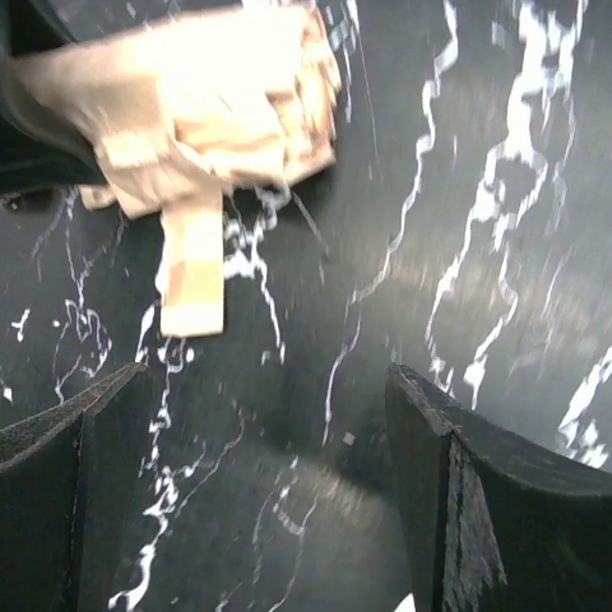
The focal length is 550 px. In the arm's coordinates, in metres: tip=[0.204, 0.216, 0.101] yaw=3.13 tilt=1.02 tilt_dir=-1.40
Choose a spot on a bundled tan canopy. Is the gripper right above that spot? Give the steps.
Bundled tan canopy: at (196, 94)
Spot straight below the gripper: (330, 377)
Offset right in the image ≈ -0.037 m
Offset up in the image ≈ 0.104 m
Image right, in the arm's axes = (cos(yaw), sin(yaw)) = (cos(3.13), sin(3.13)) = (-1.000, 0.012)
Image up, in the arm's axes = (-sin(yaw), cos(yaw)) = (-0.012, -1.000)
Move = offset right × image right + offset up × image up = -0.037 × (-1.000, 0.012) + 0.104 × (-0.012, -1.000) = (0.036, -0.104) m
Target = tip + move = (0.204, 0.216) + (0.036, -0.104) = (0.240, 0.112) m
Length of the move = √(0.036² + (-0.104)²) = 0.110 m
Lined up (within 0.02 m)? 0.110 ≥ 0.02, so no
